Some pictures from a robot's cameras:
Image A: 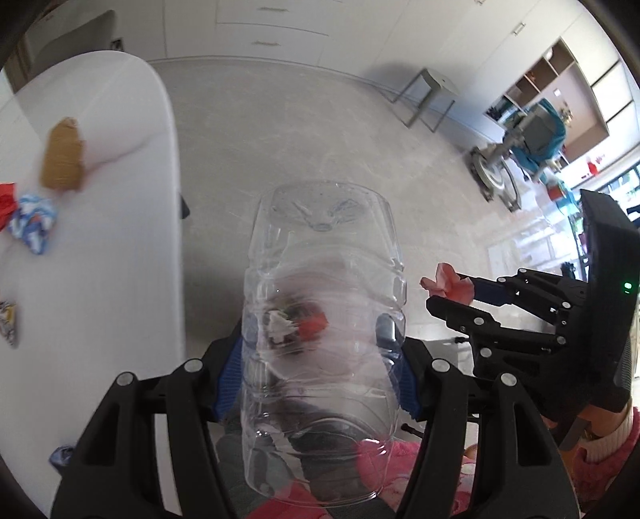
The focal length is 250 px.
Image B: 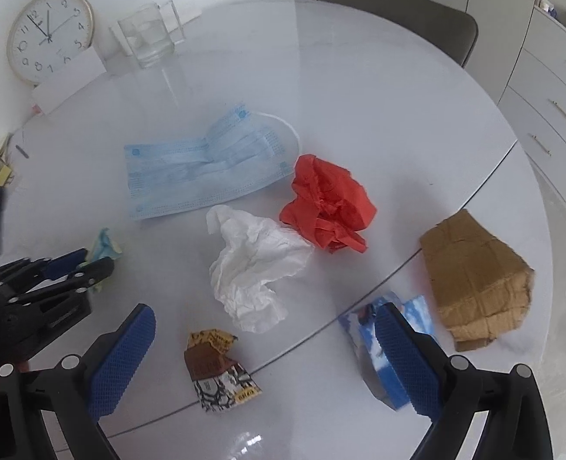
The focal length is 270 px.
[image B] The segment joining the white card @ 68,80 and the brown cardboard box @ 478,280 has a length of 77.1 cm.
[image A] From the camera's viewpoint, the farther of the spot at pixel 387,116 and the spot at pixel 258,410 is the spot at pixel 387,116.
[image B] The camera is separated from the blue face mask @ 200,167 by 25.8 cm.
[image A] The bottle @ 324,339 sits 8.7 cm from the camera.
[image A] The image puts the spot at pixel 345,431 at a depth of 7.3 cm.
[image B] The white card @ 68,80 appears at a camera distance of 39.2 cm.
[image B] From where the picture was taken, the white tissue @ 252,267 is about 20.7 cm away.
